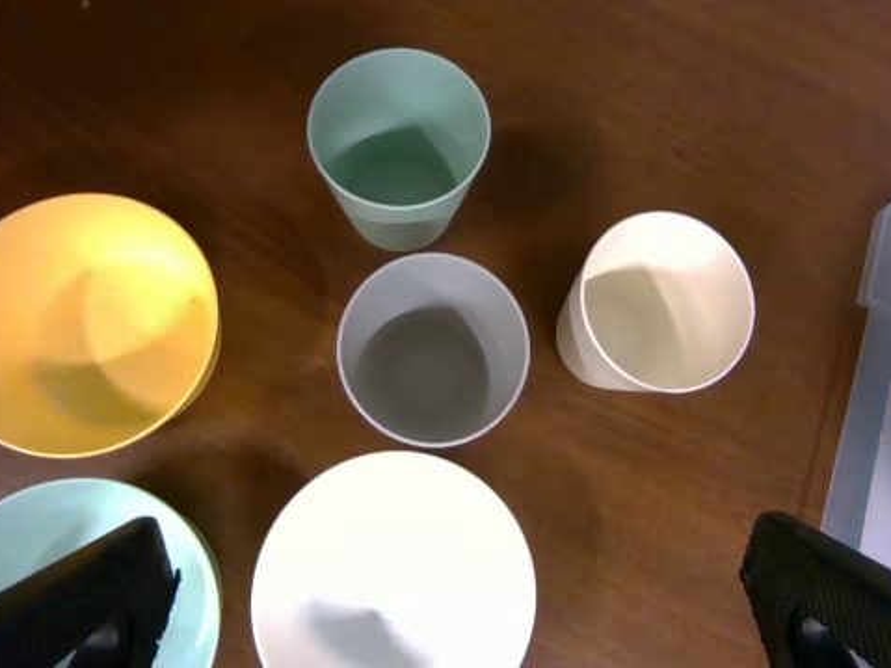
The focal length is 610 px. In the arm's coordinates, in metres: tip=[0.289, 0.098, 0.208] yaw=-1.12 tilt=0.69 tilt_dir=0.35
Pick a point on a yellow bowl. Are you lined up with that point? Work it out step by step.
Yellow bowl: at (77, 317)
Going straight down, the gripper lands at: (427, 501)
Offset right in the picture ≈ -0.180 m
Offset up in the picture ≈ 0.088 m
Picture right, in the arm's axes = (cos(yaw), sin(yaw)) = (cos(-1.12), sin(-1.12)) = (0.436, -0.900)
Picture up, in the arm's axes = (-sin(yaw), cos(yaw)) = (0.900, 0.436)
Move = offset right × picture right + offset up × picture up = -0.180 × (0.436, -0.900) + 0.088 × (0.900, 0.436) = (0.001, 0.200) m
Target = tip + move = (0.289, 0.098) + (0.001, 0.200) = (0.290, 0.298) m
Distance to move = √(0.001² + 0.200²) = 0.200 m
Lined up (within 0.02 m)? 0.200 ≥ 0.02, so no
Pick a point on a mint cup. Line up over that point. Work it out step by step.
Mint cup: at (398, 121)
Going straight down, the gripper lands at: (427, 501)
Offset right in the picture ≈ -0.019 m
Offset up in the picture ≈ 0.186 m
Picture right, in the arm's axes = (cos(yaw), sin(yaw)) = (cos(-1.12), sin(-1.12)) = (0.436, -0.900)
Picture up, in the arm's axes = (-sin(yaw), cos(yaw)) = (0.900, 0.436)
Move = offset right × picture right + offset up × picture up = -0.019 × (0.436, -0.900) + 0.186 × (0.900, 0.436) = (0.159, 0.098) m
Target = tip + move = (0.289, 0.098) + (0.159, 0.098) = (0.448, 0.196) m
Distance to move = √(0.159² + 0.098²) = 0.187 m
Lined up before moving (within 0.02 m)? 0.187 ≥ 0.02, so no
